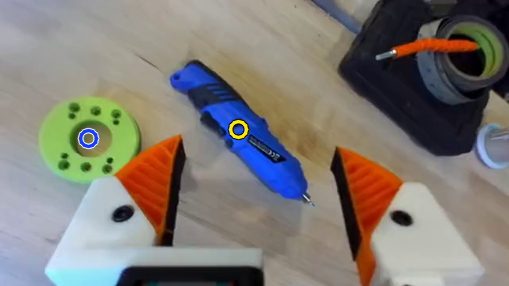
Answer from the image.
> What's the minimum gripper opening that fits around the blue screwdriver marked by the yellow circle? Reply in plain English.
52 millimeters wide.
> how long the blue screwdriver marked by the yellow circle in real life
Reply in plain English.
Around 220 millimeters long.
